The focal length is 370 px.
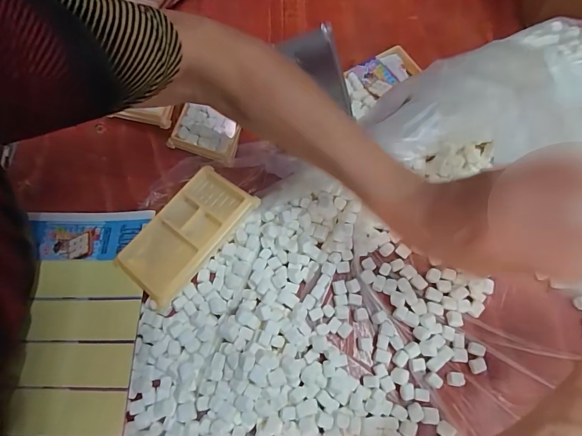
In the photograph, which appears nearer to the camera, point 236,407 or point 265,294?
point 236,407

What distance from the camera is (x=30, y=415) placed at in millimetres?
337

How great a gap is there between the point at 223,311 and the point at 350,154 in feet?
0.623

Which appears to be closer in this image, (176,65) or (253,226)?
(176,65)

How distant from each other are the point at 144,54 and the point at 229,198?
0.171 metres

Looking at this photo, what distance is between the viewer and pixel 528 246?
206 millimetres

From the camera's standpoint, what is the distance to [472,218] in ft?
0.736

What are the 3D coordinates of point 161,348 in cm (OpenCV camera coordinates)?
(-11.9, 12.0, 34.1)

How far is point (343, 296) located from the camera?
0.367 meters

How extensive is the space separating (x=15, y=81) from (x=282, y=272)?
0.257m

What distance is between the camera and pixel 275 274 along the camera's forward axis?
14.64 inches

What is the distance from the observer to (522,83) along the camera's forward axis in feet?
1.028

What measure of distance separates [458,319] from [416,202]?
0.161 m

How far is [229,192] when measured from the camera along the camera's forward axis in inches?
15.04

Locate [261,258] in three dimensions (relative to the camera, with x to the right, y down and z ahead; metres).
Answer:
(-0.030, 0.041, 0.376)

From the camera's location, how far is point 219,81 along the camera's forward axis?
0.273 m

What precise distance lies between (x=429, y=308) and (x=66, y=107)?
0.350 m

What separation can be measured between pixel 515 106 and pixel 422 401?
275 mm

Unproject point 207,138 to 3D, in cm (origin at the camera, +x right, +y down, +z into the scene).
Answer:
(-9.4, -9.0, 41.7)

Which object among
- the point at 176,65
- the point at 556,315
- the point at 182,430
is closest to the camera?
the point at 176,65

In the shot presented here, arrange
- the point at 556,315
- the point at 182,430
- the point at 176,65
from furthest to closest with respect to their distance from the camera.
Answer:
the point at 556,315, the point at 182,430, the point at 176,65

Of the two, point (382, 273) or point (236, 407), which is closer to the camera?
point (236, 407)

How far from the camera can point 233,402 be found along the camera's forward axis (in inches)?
12.64
